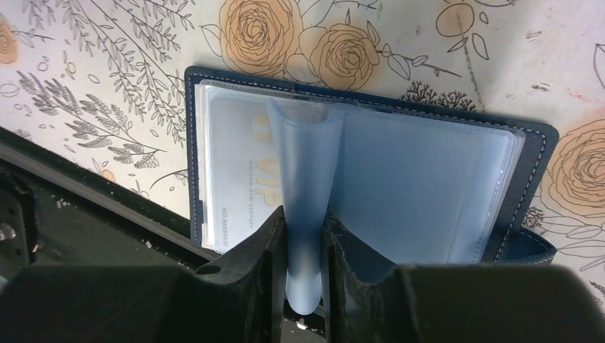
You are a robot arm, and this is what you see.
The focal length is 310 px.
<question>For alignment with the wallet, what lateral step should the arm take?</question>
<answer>47 millimetres to the right</answer>
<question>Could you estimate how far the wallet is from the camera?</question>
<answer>121 millimetres</answer>
